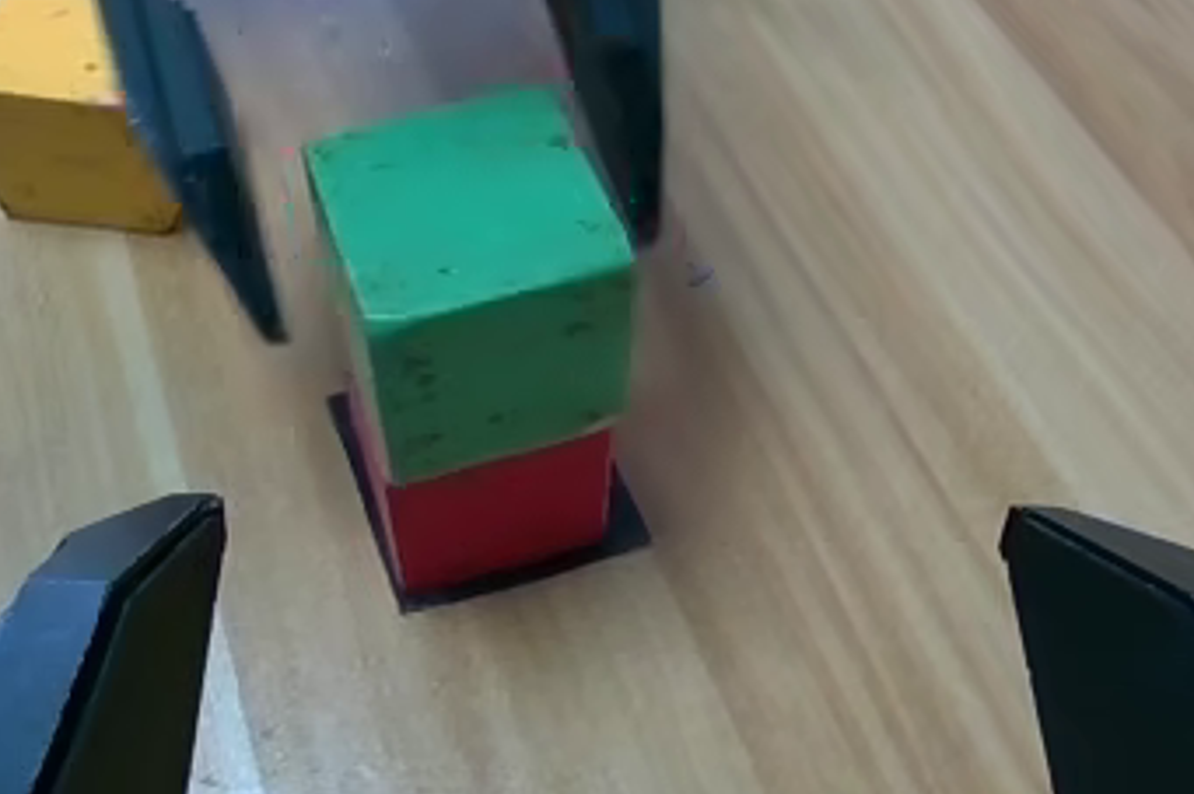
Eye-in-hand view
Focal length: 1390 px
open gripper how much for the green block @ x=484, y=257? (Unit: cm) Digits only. 4.1
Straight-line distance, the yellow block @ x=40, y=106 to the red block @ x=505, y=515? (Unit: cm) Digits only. 13.2
